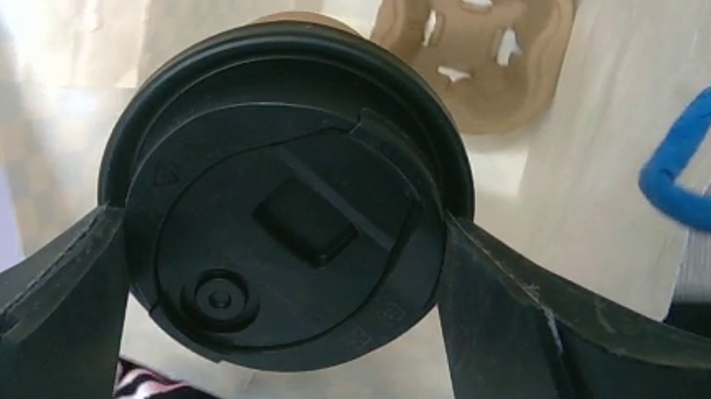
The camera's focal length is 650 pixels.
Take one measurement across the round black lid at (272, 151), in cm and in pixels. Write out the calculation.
Actual size: about 8.2 cm
Opposite edges: (229, 33), (350, 360)
Size in the image = sqrt((350 - 229)^2 + (360 - 33)^2) = 349 px
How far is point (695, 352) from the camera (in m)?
0.070
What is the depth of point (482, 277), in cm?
11.2
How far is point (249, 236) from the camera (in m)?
0.141
